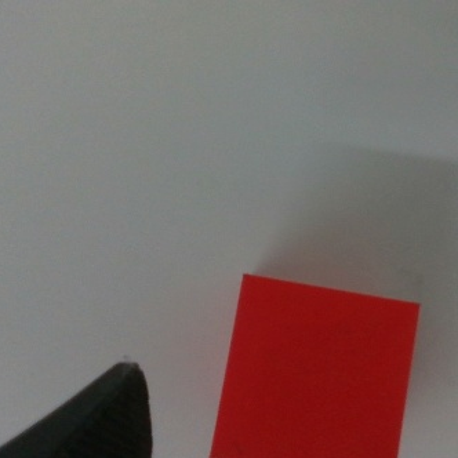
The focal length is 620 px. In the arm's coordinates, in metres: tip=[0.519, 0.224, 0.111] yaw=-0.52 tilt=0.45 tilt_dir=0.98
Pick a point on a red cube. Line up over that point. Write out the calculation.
Red cube: pixel (315, 378)
Going straight down, the gripper lands at: (321, 381)
Offset right in the picture ≈ -0.002 m
Offset up in the picture ≈ 0.001 m
Picture right, in the arm's axes = (cos(yaw), sin(yaw)) = (cos(-0.52), sin(-0.52)) = (0.868, -0.497)
Picture up, in the arm's axes = (-sin(yaw), cos(yaw)) = (0.497, 0.868)
Move = offset right × picture right + offset up × picture up = -0.002 × (0.868, -0.497) + 0.001 × (0.497, 0.868) = (-0.001, 0.002) m
Target = tip + move = (0.519, 0.224) + (-0.001, 0.002) = (0.518, 0.226) m
Length of the move = √((-0.001)² + 0.002²) = 0.002 m
Lined up already (within 0.02 m)? 0.002 < 0.02, so yes
